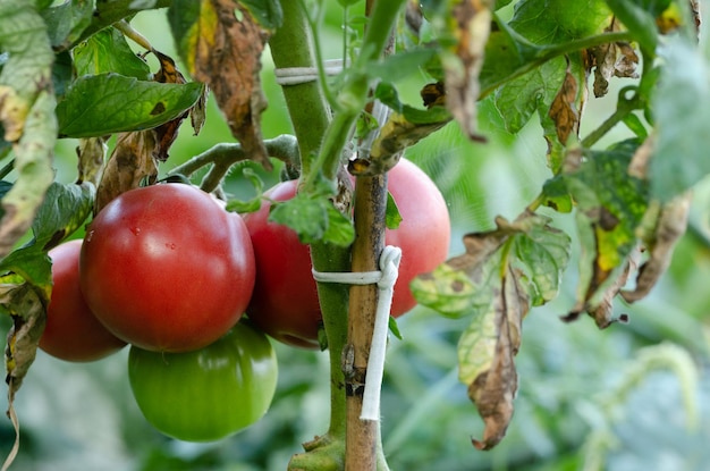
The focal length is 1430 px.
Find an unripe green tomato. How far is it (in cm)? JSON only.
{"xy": [206, 385], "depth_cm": 67.3}
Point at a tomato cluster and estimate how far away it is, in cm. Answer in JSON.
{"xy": [206, 293], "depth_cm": 61.2}
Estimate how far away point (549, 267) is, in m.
0.519
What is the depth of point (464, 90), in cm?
42.0
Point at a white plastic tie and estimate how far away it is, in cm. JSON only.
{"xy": [379, 322], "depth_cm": 55.2}
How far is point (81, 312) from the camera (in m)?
0.651
